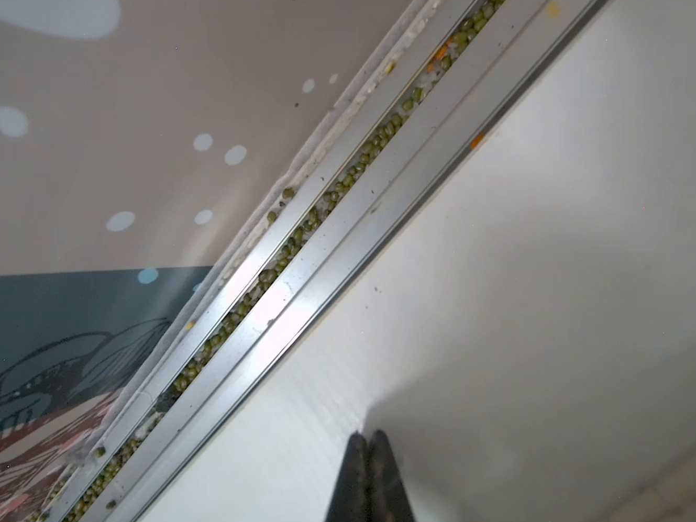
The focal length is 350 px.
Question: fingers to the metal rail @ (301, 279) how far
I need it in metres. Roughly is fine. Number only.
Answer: 0.08

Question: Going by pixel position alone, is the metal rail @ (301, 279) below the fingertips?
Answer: no

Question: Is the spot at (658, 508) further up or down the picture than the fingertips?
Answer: down

